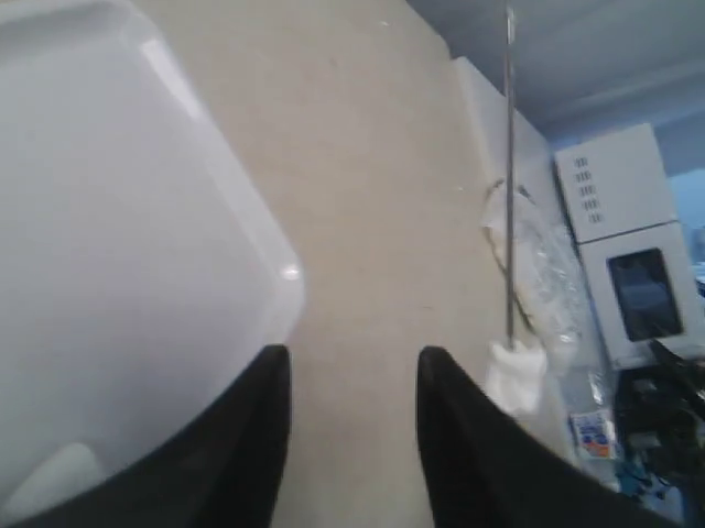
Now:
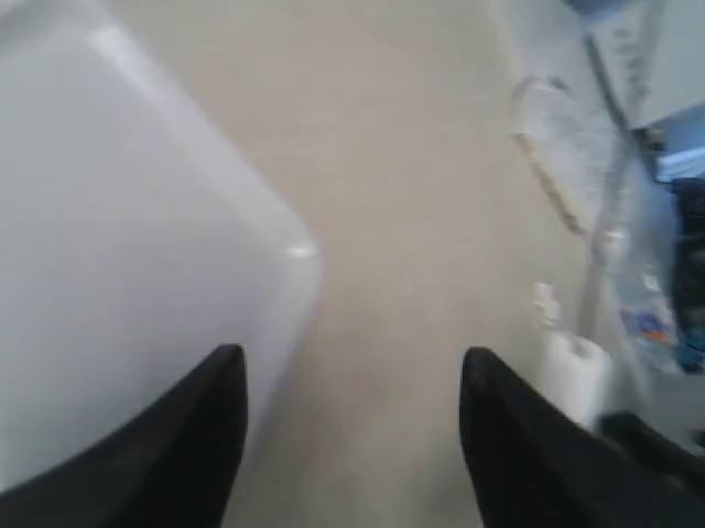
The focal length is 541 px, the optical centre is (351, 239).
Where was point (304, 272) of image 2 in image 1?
[291, 294]
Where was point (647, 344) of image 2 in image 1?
[591, 457]
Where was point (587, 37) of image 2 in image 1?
[552, 162]
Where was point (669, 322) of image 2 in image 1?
[611, 437]
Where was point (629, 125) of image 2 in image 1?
[582, 247]
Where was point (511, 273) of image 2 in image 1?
[470, 351]
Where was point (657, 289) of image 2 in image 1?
[602, 402]
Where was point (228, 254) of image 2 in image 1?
[227, 260]
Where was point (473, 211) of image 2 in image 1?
[441, 285]
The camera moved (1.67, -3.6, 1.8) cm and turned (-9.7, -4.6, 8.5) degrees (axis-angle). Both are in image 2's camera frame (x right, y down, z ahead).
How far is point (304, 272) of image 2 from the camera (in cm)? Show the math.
Same point in image 1: (291, 294)
Lens distortion: small
Without the rotation = (291, 294) rotated by (9.7, 4.6, -8.5) degrees = (337, 207)
Shift in y = 207 − 272 = -65 px
Pixels from centre = 207 − 239 = -32 px
Depth = (focal length × move down − pixels from centre × move ahead) ÷ shift = (541 × (-3.6) − (-32) × 1.8) ÷ (-65) = (-1947.6 − (-57.6)) ÷ (-65) = -1890 ÷ (-65) = 29.1 cm
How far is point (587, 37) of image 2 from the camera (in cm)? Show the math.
Same point in image 1: (552, 162)
Lens distortion: small
Without the rotation = (552, 162) rotated by (9.7, 4.6, -8.5) degrees = (592, 26)
Shift in y = 26 − 37 = -11 px
Pixels from centre = 26 − 239 = -213 px
Depth = (focal length × move down − pixels from centre × move ahead) ÷ shift = (541 × (-3.6) − (-213) × 1.8) ÷ (-11) = (-1947.6 − (-383.4)) ÷ (-11) = -1564.2 ÷ (-11) = 142.2 cm
